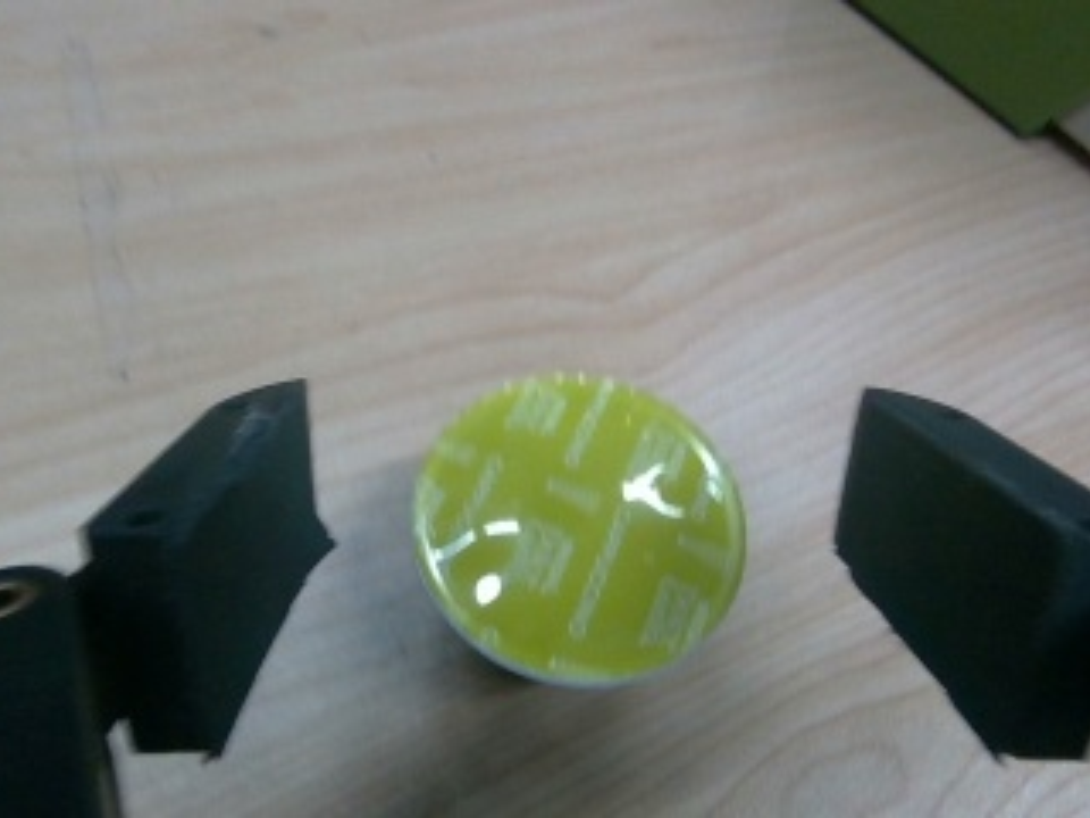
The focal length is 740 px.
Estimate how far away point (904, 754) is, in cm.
13.3
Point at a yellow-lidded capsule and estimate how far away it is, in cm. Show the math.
Position in the image: (577, 523)
Edges: (448, 620), (705, 440)
Span in the image = √((705 − 448)² + (620 − 440)²) = 314 px
True span ≈ 5.4 cm
Distance = focal length × true span / span in the image = 740 × 5.4 / 314 = 12.7 cm
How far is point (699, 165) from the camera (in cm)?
22.6
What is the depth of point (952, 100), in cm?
25.3
